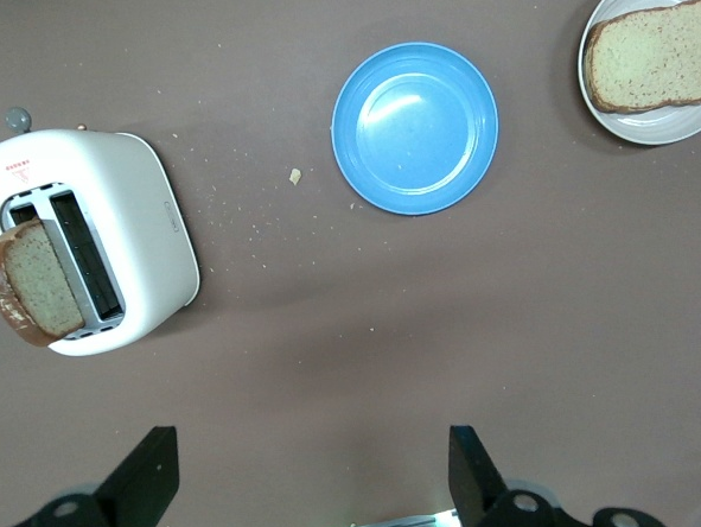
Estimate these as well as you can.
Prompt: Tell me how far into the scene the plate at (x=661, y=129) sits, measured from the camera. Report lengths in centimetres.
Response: 56.2 cm

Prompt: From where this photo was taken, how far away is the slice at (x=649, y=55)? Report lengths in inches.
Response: 21.1 in

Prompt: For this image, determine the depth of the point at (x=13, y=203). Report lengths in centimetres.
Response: 42.9 cm

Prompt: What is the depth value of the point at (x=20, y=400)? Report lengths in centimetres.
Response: 64.9 cm

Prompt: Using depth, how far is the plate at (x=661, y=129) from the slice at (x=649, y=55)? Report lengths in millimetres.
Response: 90 mm

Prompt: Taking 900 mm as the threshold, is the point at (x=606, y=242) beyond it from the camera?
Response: No

